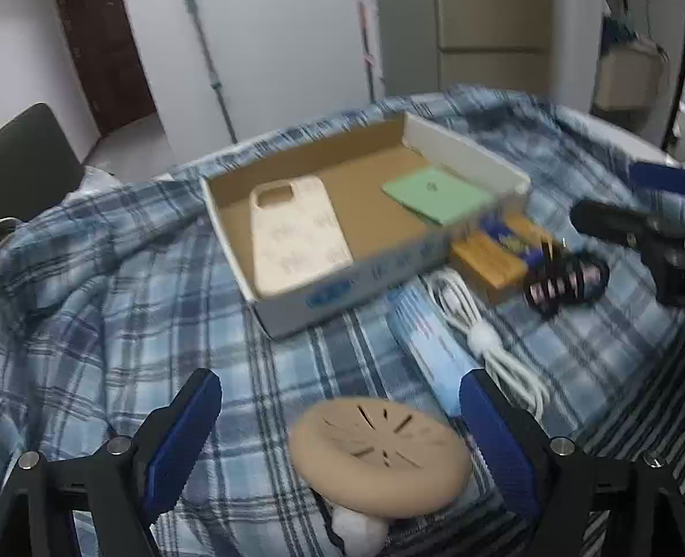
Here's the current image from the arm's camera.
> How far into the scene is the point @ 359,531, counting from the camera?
Around 10.6 centimeters
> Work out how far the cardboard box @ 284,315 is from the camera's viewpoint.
Around 21.2 centimeters
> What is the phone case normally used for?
Protecting a phone
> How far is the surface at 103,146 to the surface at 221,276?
Around 383.6 centimeters
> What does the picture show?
A robot gripper over a blue plaid cloth holding an open box with a phone case and a green item inside, with a tan slotted round object, a white cable and small packages nearby.
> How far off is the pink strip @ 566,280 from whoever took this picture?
Around 20.6 centimeters
